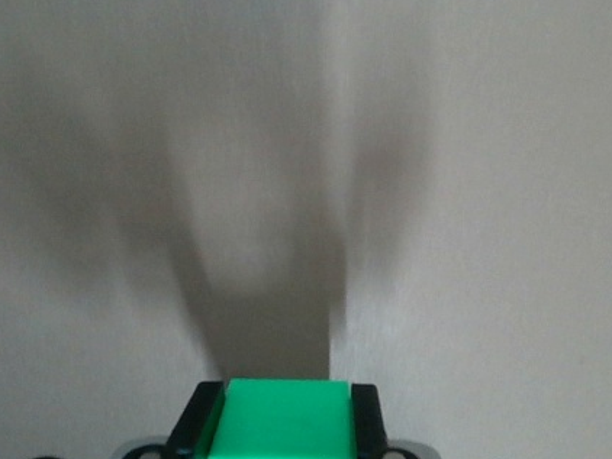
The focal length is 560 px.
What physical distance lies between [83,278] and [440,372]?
0.392 feet

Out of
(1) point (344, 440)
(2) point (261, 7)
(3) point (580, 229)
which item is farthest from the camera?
(3) point (580, 229)

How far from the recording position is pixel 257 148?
16.5cm

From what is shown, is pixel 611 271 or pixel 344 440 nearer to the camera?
pixel 344 440

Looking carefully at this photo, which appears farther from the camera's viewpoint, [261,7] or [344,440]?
[261,7]

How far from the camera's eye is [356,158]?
0.167m

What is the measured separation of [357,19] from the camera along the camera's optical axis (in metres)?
0.156

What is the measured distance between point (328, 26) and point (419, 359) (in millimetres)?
110

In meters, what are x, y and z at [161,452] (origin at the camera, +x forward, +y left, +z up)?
(0.121, 0.031, -0.048)

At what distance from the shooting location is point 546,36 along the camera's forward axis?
0.520ft

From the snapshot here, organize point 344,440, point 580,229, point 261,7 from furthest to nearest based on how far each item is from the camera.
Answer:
1. point 580,229
2. point 261,7
3. point 344,440

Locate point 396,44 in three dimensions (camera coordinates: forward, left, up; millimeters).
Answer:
(158, -26, 52)

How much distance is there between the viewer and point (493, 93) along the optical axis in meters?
0.163

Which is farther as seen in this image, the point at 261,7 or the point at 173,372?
the point at 173,372

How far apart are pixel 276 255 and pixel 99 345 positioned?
64mm

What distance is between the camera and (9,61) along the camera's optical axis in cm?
15.6

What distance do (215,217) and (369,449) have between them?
0.266ft

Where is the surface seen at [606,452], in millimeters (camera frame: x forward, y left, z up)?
(201, -110, -82)

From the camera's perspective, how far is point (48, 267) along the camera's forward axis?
0.568ft

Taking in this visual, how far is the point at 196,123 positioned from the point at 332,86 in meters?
0.041

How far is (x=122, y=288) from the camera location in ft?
0.578

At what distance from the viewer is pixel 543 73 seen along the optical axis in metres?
0.161

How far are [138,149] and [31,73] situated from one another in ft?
0.115
